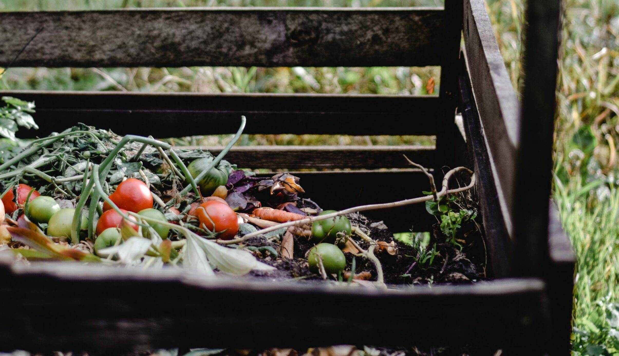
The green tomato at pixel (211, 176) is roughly 6.4 cm across.
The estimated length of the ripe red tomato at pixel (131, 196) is 6.8 cm.
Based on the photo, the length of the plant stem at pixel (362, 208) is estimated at 36.7 cm.
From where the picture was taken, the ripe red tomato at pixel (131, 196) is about 91.5 cm away.
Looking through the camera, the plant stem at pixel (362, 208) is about 92.4 cm away.
